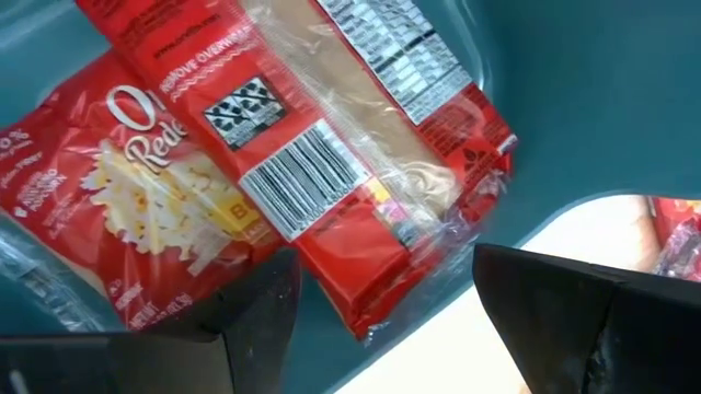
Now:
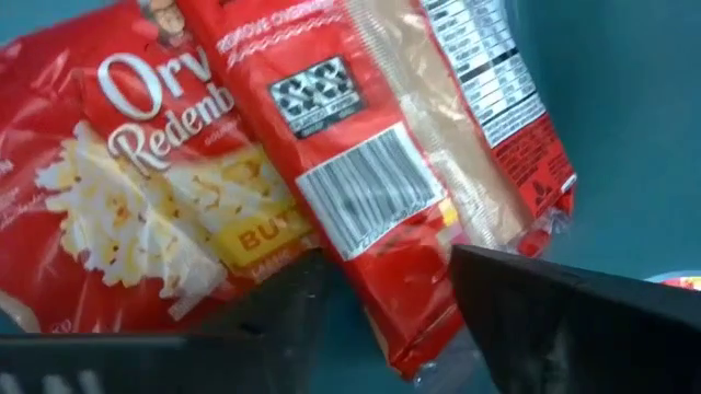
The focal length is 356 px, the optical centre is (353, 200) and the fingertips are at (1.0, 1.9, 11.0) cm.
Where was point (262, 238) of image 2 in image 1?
[248, 208]
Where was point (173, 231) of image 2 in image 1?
[183, 211]
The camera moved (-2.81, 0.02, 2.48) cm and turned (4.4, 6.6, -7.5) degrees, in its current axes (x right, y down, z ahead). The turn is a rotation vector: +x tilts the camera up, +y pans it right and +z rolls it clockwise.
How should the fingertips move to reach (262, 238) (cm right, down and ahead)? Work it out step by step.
Match in image 1: (248, 208)
Lens distortion: small
Without the rotation = (248, 208) rotated by (-4.4, -6.6, 7.5) degrees = (199, 219)
Disparity in x = 199 − 262 = -63 px
Pixels from centre = 199 − 353 = -154 px
Depth = (focal length × move right − pixels from centre × move ahead) / disparity = (356 × (-2.81) − (-154) × 2.48) / (-63) = (-1000.36 − (-381.92)) / (-63) = -618.44 / (-63) = 9.8 cm
Right of the camera = (x − centre x) × depth / focal length = (262 − 353) × 9.8 / 356 = -2.5 cm
Down from the camera = (y − centre y) × depth / focal length = (238 − 200) × 9.8 / 356 = 1.0 cm
From the fingertips = (right, down, depth) − fingertips = (-2.5, 1.0, 9.8) − (1.0, 1.9, 11.0) = (-3.5, -0.9, -1.2) cm
Would the fingertips close on that exact spot? maybe
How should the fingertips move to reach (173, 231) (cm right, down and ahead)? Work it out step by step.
Match in image 1: (183, 211)
Lens distortion: small
Without the rotation = (183, 211) rotated by (-4.4, -6.6, 7.5) degrees = (127, 213)
Disparity in x = 127 − 173 = -46 px
Pixels from centre = 127 − 353 = -226 px
Depth = (focal length × move right − pixels from centre × move ahead) / disparity = (356 × (-2.81) − (-226) × 2.48) / (-46) = (-1000.36 − (-560.48)) / (-46) = -439.88 / (-46) = 9.6 cm
Right of the camera = (x − centre x) × depth / focal length = (173 − 353) × 9.6 / 356 = -4.9 cm
Down from the camera = (y − centre y) × depth / focal length = (231 − 200) × 9.6 / 356 = 0.8 cm
From the fingertips = (right, down, depth) − fingertips = (-4.9, 0.8, 9.6) − (1.0, 1.9, 11.0) = (-5.9, -1.1, -1.4) cm
Would the fingertips close on that exact spot? no
